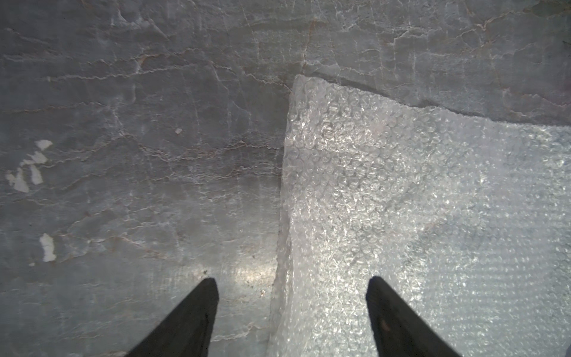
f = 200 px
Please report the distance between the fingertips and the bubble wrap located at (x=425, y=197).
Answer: 17.5 cm away.
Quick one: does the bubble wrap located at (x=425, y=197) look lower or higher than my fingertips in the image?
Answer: In the image, the bubble wrap located at (x=425, y=197) appears higher than the fingertips.
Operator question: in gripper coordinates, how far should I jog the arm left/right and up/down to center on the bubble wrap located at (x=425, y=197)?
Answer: It's 13.7 cm to the right and 2.0 cm down.
